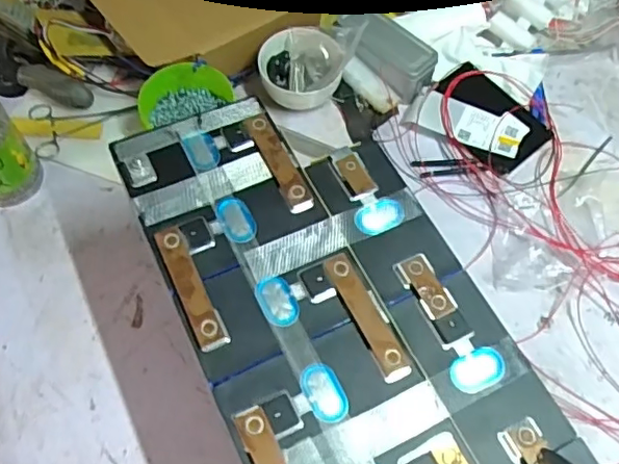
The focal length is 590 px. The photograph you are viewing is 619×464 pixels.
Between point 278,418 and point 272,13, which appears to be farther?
point 272,13

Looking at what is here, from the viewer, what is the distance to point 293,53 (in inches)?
31.90

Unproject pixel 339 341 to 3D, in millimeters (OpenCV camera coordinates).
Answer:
(23, 84, 455)

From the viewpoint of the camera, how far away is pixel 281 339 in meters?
0.454

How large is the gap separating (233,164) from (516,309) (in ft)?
1.252

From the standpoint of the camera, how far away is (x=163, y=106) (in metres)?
0.749

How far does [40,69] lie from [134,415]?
471mm

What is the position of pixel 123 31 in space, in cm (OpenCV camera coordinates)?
(-23.1, -24.9, 73.4)

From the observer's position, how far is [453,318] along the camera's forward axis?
18.55 inches

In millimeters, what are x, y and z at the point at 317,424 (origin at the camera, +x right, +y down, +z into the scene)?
(6, 139, 427)

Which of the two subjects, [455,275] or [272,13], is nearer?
[455,275]

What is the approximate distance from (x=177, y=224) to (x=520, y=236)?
443 mm

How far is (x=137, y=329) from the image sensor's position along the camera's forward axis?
665 mm

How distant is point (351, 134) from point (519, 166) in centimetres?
22.7

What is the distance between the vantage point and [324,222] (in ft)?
1.650

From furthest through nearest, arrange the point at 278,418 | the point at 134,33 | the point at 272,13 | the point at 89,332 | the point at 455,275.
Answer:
the point at 272,13 → the point at 134,33 → the point at 89,332 → the point at 455,275 → the point at 278,418

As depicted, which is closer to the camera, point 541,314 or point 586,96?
point 541,314

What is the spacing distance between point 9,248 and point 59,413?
211mm

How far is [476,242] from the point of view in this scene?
2.416ft

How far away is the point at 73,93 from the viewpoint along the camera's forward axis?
0.776 m

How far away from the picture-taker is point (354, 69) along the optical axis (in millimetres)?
815

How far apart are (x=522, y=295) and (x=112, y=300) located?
18.73 inches

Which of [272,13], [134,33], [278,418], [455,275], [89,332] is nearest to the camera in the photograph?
[278,418]
